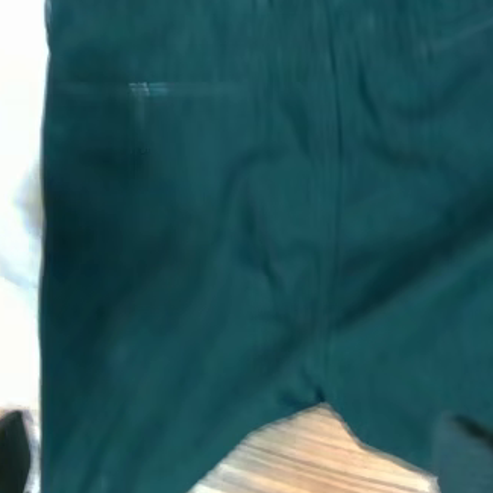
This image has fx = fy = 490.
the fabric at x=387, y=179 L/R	right
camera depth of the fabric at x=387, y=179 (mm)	306
